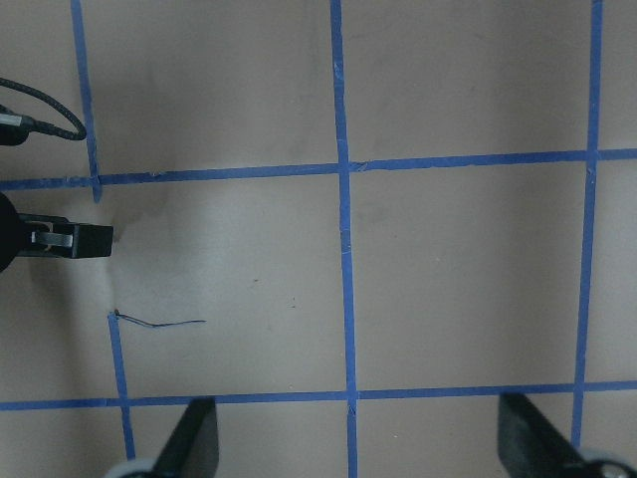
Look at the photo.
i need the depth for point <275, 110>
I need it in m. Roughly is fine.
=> 0.44 m
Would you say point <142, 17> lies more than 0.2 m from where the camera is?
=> yep
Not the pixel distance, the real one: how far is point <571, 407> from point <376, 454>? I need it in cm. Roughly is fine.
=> 21 cm
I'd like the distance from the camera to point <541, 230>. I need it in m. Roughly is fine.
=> 0.46 m
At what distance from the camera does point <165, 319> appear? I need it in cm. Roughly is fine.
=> 48 cm
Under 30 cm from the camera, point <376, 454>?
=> nope
